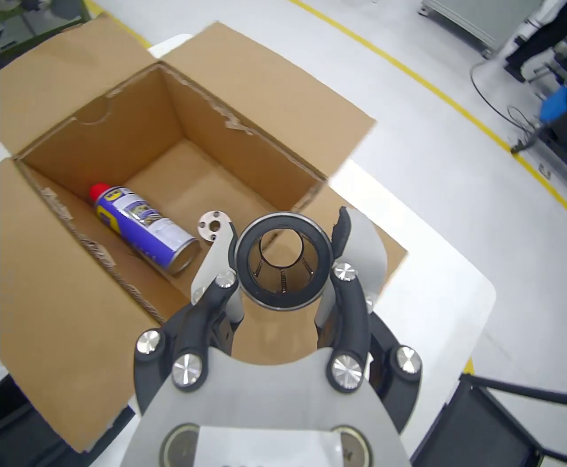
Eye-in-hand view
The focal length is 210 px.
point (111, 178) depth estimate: 0.359 meters.
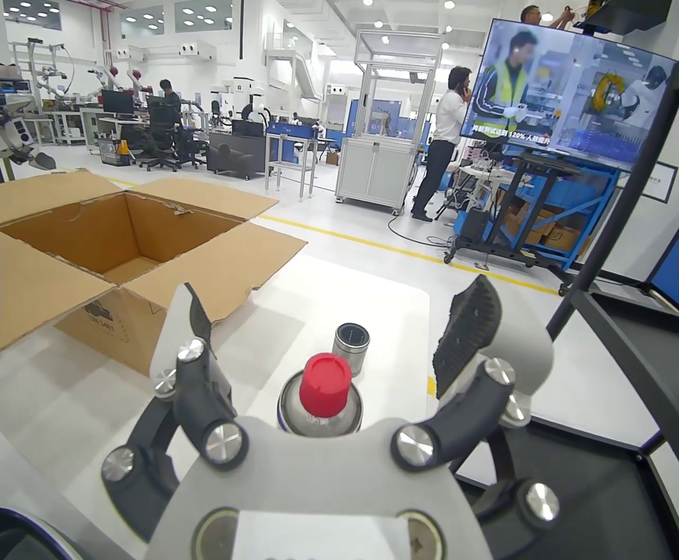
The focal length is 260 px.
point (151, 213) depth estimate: 0.517 meters.
